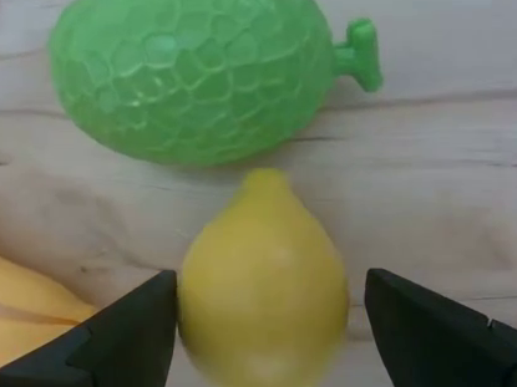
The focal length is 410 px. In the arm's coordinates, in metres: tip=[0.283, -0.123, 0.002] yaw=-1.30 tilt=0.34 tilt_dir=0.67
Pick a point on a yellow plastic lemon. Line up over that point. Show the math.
Yellow plastic lemon: pixel (262, 289)
Spot straight below the gripper: (274, 283)
Offset right in the image ≈ -0.002 m
Offset up in the image ≈ 0.003 m
Image right, in the arm's axes = (cos(yaw), sin(yaw)) = (cos(-1.30), sin(-1.30)) = (0.267, -0.964)
Image up, in the arm's axes = (-sin(yaw), cos(yaw)) = (0.964, 0.267)
Move = offset right * image right + offset up * image up = -0.002 * (0.267, -0.964) + 0.003 * (0.964, 0.267) = (0.002, 0.003) m
Target = tip + move = (0.283, -0.123) + (0.002, 0.003) = (0.285, -0.120) m
Distance to move = sqrt(0.002^2 + 0.003^2) = 0.004 m
Lined up to begin with (within 0.02 m)? 0.004 < 0.02, so yes
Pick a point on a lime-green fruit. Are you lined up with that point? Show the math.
Lime-green fruit: pixel (198, 69)
Spot straight below the gripper: (274, 283)
Offset right in the image ≈ -0.015 m
Offset up in the image ≈ 0.050 m
Image right, in the arm's axes = (cos(yaw), sin(yaw)) = (cos(-1.30), sin(-1.30)) = (0.267, -0.964)
Image up, in the arm's axes = (-sin(yaw), cos(yaw)) = (0.964, 0.267)
Move = offset right * image right + offset up * image up = -0.015 * (0.267, -0.964) + 0.050 * (0.964, 0.267) = (0.044, 0.028) m
Target = tip + move = (0.283, -0.123) + (0.044, 0.028) = (0.327, -0.095) m
Distance to move = sqrt(0.044^2 + 0.028^2) = 0.052 m
Lined up (within 0.02 m)? 0.052 >= 0.02, so no
